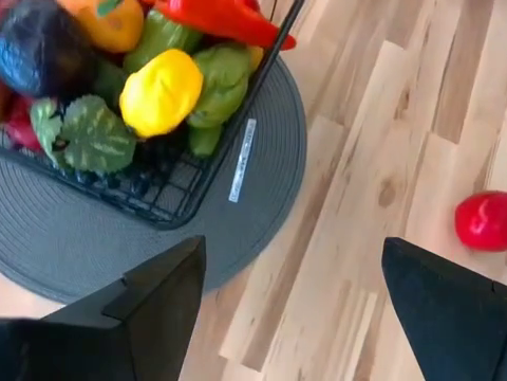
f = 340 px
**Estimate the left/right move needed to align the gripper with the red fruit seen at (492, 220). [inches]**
Roughly 8.4 inches to the right for the red fruit seen at (492, 220).

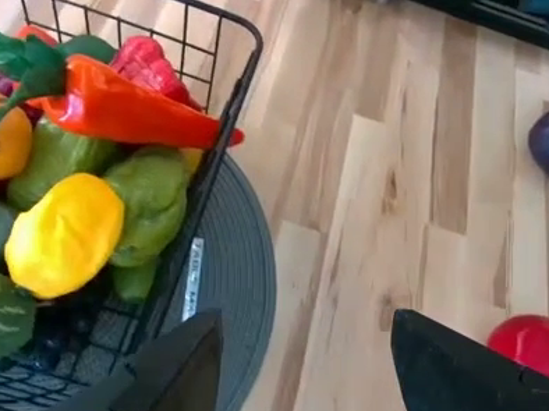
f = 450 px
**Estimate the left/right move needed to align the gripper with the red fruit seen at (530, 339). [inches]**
Roughly 7.3 inches to the right for the red fruit seen at (530, 339).

